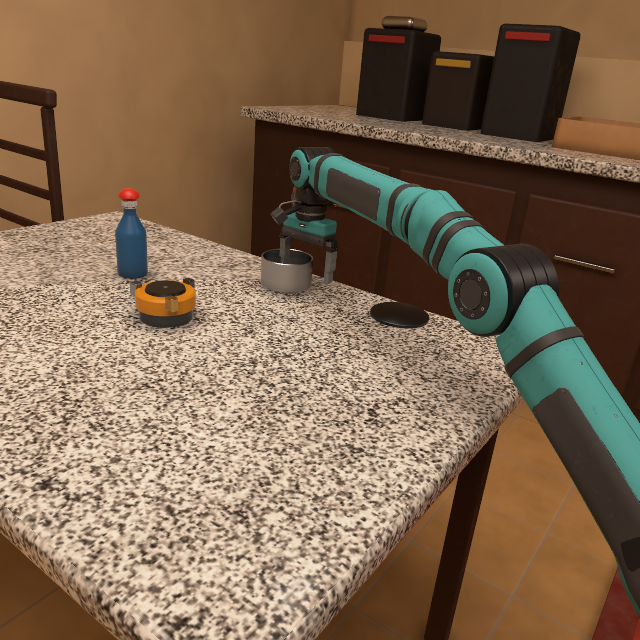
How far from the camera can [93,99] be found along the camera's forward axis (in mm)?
2671

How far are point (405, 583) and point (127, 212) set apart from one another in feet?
3.824

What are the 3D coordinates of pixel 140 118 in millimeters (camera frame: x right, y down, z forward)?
(-872, -979, 2898)

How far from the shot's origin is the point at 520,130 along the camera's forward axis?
2.518m

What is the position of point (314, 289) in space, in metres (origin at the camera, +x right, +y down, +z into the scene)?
(-0.012, -0.069, 1.355)

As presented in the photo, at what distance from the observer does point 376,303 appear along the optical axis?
130.7cm

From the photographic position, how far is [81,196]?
2.767 m

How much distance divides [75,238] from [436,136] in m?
1.484

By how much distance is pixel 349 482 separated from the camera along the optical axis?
2.449 ft

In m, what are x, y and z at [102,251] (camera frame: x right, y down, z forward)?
(-0.539, -0.170, 1.479)

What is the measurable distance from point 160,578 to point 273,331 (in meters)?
0.596

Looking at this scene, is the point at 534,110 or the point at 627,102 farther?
the point at 627,102

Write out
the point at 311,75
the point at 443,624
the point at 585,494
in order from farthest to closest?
the point at 311,75, the point at 443,624, the point at 585,494

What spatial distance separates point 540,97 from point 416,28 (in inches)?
29.81

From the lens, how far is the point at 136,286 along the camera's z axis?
3.691 ft

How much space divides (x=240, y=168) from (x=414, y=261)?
142.7 cm

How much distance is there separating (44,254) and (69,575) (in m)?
1.011

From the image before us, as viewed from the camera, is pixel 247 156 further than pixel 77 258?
Yes

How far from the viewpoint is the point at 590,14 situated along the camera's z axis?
10.334ft

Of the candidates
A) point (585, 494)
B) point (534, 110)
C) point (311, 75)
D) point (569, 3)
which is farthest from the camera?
point (311, 75)

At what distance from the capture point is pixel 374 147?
2624mm

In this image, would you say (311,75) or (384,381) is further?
(311,75)

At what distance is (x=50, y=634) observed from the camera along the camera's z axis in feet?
4.472
